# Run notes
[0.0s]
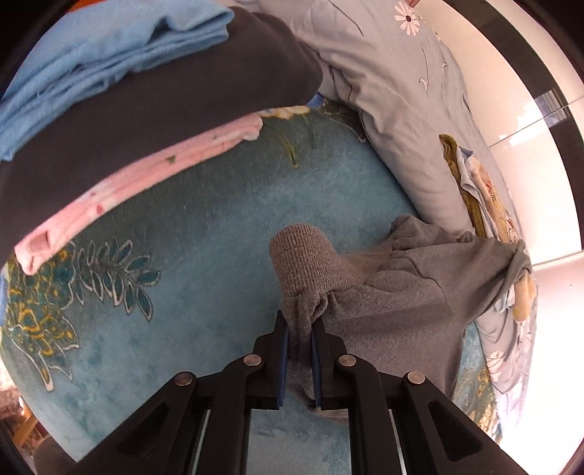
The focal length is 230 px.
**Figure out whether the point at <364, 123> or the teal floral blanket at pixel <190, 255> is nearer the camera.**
The teal floral blanket at pixel <190, 255>

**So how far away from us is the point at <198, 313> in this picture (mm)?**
Roughly 182 millimeters

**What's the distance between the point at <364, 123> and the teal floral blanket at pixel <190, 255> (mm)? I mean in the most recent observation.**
Roughly 309 millimeters

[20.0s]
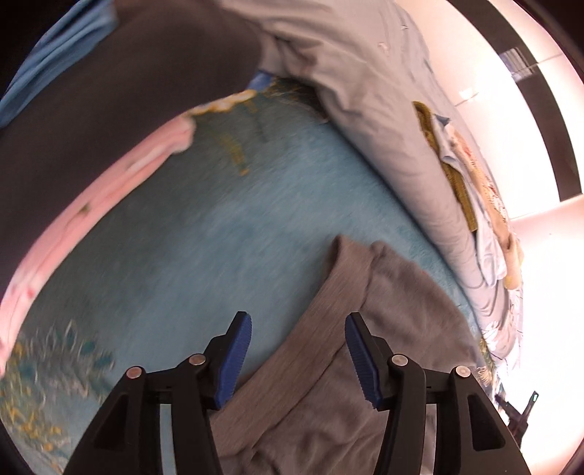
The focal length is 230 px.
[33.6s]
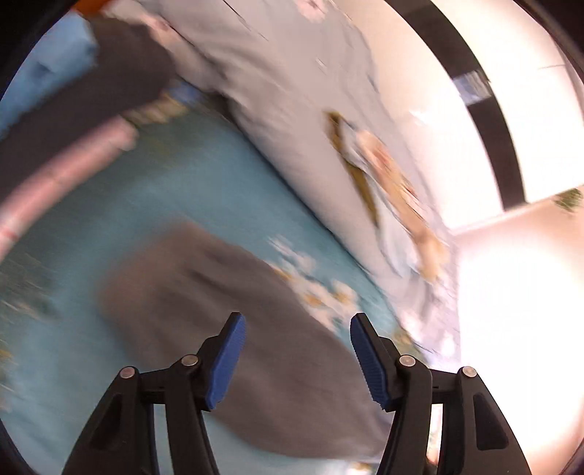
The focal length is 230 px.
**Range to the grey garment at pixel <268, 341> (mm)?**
Roughly 256 millimeters

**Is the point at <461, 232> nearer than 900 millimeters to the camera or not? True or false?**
False

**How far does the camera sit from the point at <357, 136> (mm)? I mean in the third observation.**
Roughly 385 millimeters

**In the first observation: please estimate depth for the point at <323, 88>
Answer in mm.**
Roughly 298 millimeters

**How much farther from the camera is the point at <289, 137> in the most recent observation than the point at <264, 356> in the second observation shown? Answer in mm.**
103 millimeters

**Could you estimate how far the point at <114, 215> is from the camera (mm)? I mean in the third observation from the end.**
Roughly 164 millimeters

